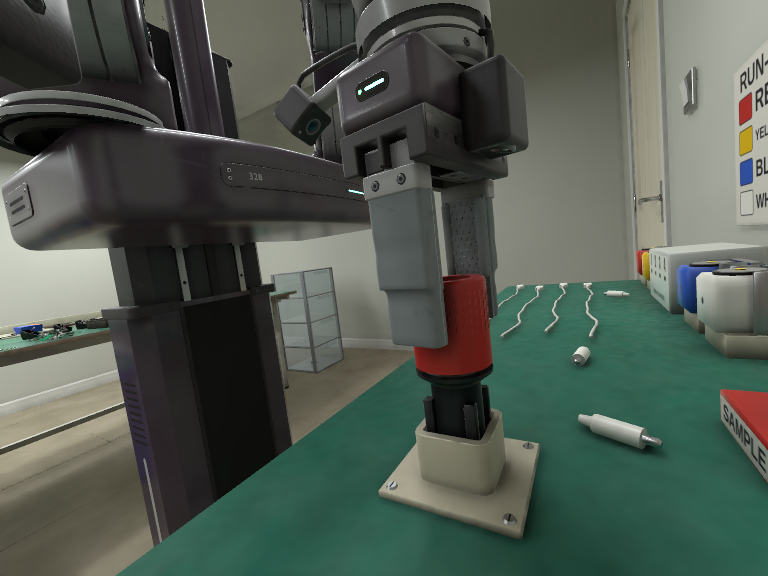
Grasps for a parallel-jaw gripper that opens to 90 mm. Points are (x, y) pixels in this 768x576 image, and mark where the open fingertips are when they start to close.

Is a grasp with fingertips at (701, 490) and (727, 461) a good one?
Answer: No

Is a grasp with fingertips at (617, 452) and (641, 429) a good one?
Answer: Yes

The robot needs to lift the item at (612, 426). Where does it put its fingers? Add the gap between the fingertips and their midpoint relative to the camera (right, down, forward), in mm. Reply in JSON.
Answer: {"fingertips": [[588, 452], [615, 416]], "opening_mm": 54, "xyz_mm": [143, 95, 221]}

